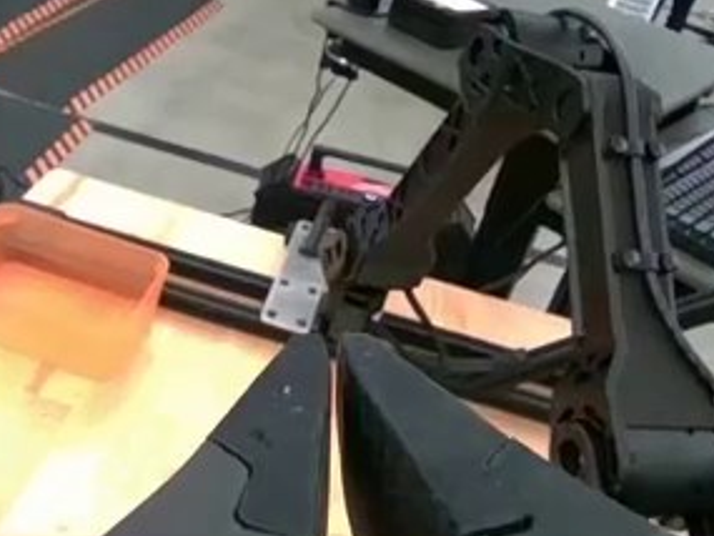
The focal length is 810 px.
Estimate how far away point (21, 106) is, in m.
2.774
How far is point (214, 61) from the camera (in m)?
3.374
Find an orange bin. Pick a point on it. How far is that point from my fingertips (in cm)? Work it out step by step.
Where the fingertips would meet: at (329, 372), depth ~ 11.0 cm
Orange bin: at (73, 294), depth ~ 78.7 cm
Forward = object depth - fingertip depth = 78.7 - 11.0 = 67.7 cm
Right of the fingertips ~ -18.5 cm
Down from the fingertips ~ 4.3 cm
Straight-line distance = sqrt(forward**2 + right**2 + down**2) = sqrt(67.7**2 + (-18.5)**2 + 4.3**2) = 70.3 cm
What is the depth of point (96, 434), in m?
0.667
